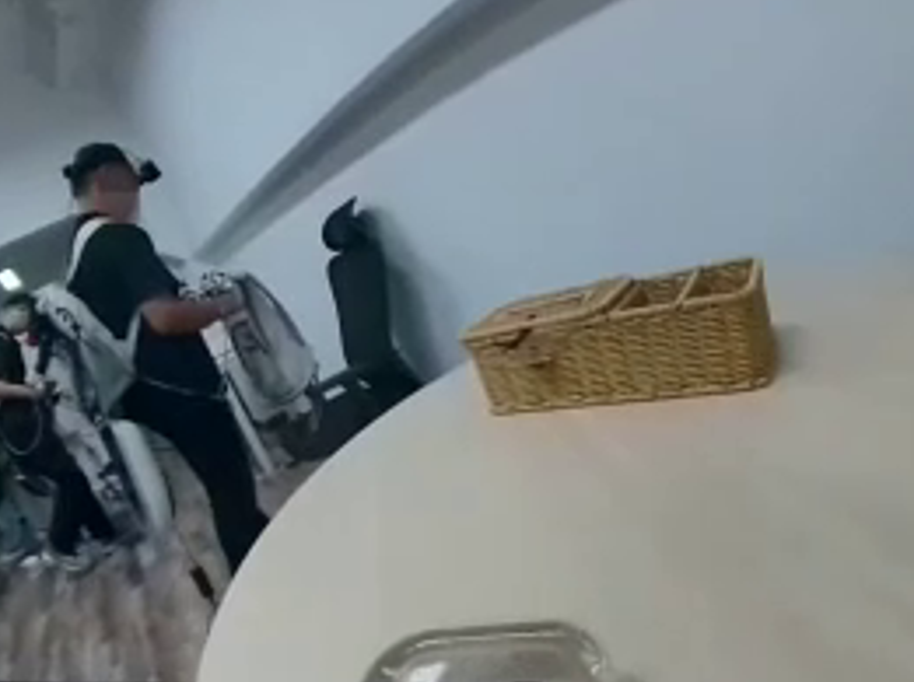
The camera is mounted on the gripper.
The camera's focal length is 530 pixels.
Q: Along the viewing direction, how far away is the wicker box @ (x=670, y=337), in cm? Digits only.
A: 44.9
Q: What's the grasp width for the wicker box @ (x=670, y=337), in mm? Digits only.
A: 118
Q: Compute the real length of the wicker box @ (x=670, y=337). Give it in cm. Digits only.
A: 29.4
